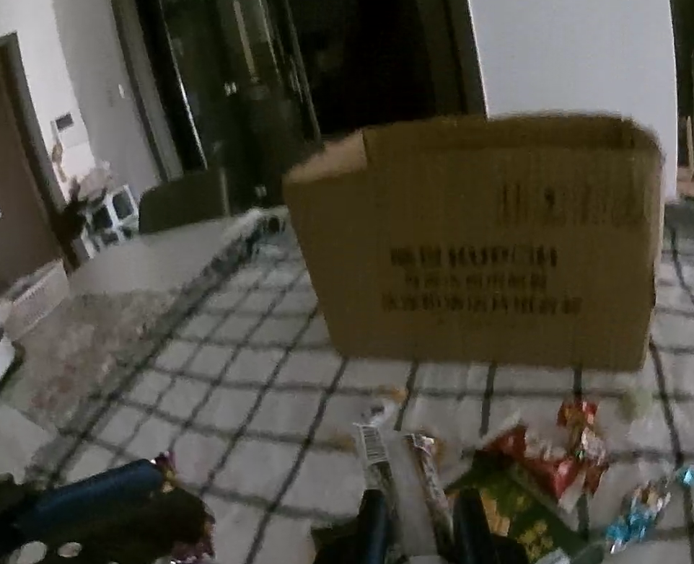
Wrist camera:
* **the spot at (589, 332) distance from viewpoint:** 10.0 inches
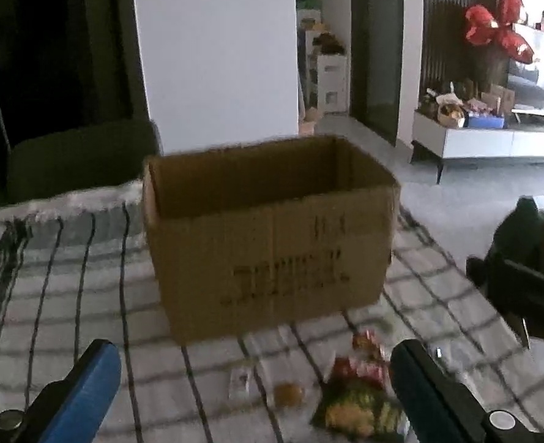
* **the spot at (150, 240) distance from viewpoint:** 11.7 inches
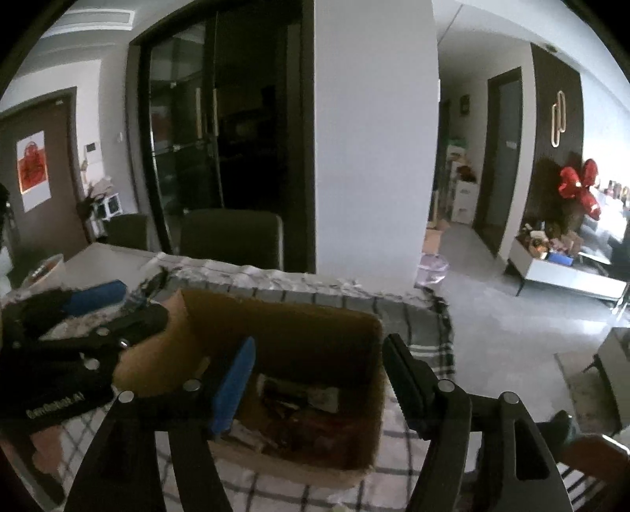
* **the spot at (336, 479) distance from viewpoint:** 4.7 inches
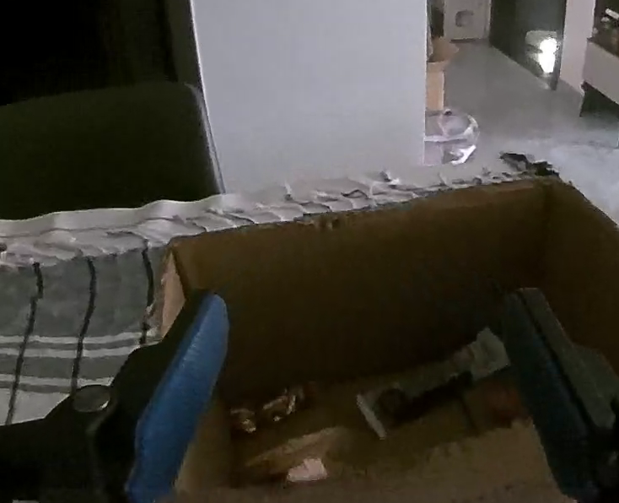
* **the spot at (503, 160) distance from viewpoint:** 23.3 inches
